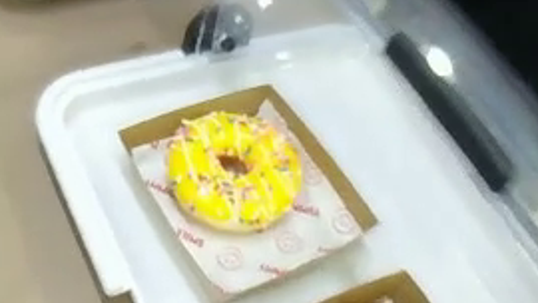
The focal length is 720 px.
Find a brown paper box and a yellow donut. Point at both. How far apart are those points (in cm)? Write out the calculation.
Brown paper box: at (397, 286), depth ≈ 45.8 cm
Yellow donut: at (234, 170), depth ≈ 49.1 cm
Difference across the image ≈ 13.0 cm
Depth difference = 49.1 − 45.8 = 3.3 cm
Total distance = √(difference across the image² + depth difference²) = √(13.0² + 3.3²) = 13.4 cm
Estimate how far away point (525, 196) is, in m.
0.321
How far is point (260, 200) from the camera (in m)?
0.473
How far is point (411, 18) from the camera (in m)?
0.388
